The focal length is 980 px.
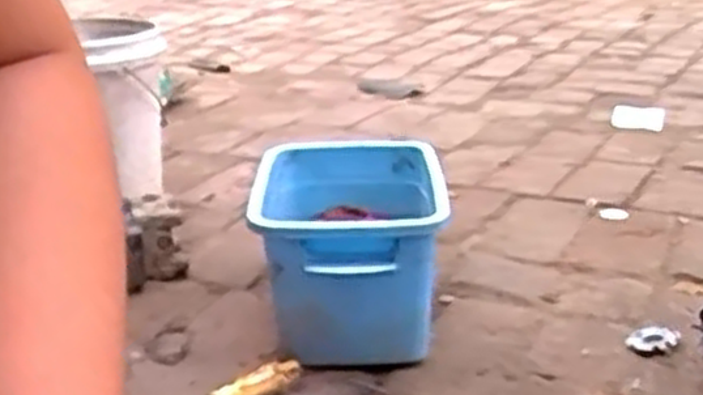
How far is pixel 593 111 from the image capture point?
1975 millimetres

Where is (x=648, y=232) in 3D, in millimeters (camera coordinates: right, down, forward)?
(403, 46, 1313)

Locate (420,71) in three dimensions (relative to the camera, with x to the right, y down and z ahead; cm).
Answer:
(16.2, -29.4, 225.9)

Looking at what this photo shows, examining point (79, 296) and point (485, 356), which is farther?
point (485, 356)

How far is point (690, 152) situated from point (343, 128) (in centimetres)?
64.5

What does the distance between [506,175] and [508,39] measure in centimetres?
116.5

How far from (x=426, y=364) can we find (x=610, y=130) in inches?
38.99

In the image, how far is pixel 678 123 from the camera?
1901 mm

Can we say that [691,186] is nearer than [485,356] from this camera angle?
No

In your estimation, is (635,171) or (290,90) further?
(290,90)

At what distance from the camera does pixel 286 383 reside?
0.93 m

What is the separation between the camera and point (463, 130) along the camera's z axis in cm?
189.2

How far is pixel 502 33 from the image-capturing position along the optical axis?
278.1 centimetres

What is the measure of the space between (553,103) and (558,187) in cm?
56.5

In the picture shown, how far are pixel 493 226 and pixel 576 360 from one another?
38.8cm

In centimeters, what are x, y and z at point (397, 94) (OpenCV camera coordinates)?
(10.2, -22.3, 210.6)

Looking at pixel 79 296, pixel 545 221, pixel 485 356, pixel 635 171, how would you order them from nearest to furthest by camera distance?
pixel 79 296 < pixel 485 356 < pixel 545 221 < pixel 635 171

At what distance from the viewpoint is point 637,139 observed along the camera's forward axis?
5.830 feet

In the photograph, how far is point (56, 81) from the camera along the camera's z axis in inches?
12.69

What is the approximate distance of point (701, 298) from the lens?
1091mm

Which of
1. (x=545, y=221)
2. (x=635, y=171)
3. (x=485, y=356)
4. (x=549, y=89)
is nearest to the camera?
(x=485, y=356)

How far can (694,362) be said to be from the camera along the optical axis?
0.97 metres

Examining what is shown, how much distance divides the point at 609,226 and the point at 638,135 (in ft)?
1.64
